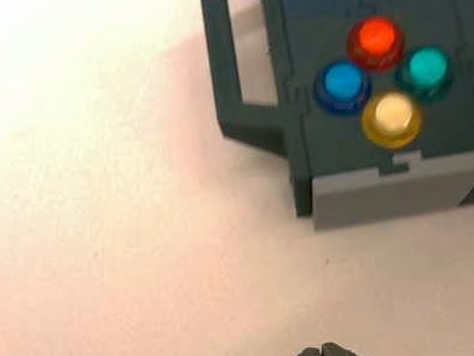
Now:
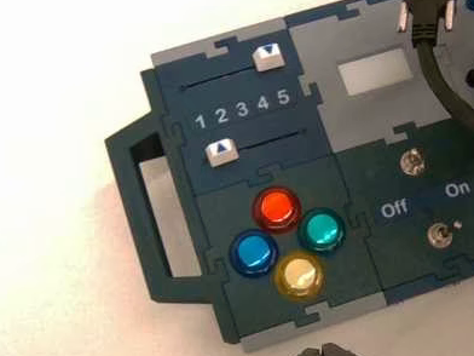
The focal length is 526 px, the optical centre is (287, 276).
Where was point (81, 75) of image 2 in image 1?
out of view
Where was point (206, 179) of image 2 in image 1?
[299, 3]
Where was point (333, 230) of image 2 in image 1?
[439, 74]
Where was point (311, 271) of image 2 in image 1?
[406, 116]
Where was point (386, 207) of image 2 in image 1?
out of view
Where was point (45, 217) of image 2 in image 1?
[117, 64]
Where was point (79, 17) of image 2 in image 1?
out of view
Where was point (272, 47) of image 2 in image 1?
out of view
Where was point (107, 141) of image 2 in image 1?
out of view
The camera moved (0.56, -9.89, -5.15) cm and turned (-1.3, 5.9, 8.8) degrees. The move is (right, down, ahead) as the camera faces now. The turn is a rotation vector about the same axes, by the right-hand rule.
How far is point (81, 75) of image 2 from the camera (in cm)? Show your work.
Same point in image 1: out of view, so can't triangulate
Depth by eye ≈ 45.6 cm
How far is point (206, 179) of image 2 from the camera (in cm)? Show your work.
Same point in image 1: (299, 3)
Lens distortion: small
Without the rotation = (299, 3) rotated by (1.3, -5.9, -8.8) degrees = (201, -9)
Parallax in y = -9 - 179 = -188 px
Pixels from centre = -9 - 276 = -285 px
Depth = (focal length · move down - pixels from centre · move ahead) / parallax = (526 · (-9.89) - (-285) · (-5.15)) / (-188) = (-5202.14 - 1467.75) / (-188) = -6669.89 / (-188) = 35.5 cm
